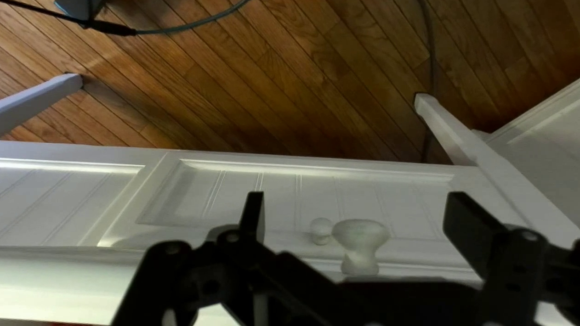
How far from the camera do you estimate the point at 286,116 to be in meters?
1.018

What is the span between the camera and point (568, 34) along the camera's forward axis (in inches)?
35.76

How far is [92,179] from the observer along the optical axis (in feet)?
1.675

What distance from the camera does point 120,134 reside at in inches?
41.30

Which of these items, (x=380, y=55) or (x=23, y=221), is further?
(x=380, y=55)

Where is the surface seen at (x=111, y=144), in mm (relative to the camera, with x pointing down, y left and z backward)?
(-57, 560, -1066)

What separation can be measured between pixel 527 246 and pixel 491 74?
1.028m

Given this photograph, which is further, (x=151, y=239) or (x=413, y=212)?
(x=413, y=212)

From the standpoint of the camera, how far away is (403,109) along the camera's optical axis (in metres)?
1.009

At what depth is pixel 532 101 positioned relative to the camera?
0.997 meters

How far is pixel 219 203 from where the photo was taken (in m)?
0.442

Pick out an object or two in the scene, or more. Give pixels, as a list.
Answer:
- round white knob (360, 246)

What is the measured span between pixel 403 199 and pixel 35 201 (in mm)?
502

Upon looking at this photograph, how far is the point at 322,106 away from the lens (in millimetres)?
1004

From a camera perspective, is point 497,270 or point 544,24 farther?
point 544,24

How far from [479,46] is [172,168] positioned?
878 mm

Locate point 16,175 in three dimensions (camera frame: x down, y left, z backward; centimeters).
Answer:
(1.9, 41.3, -51.2)

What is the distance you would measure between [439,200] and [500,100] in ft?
2.330
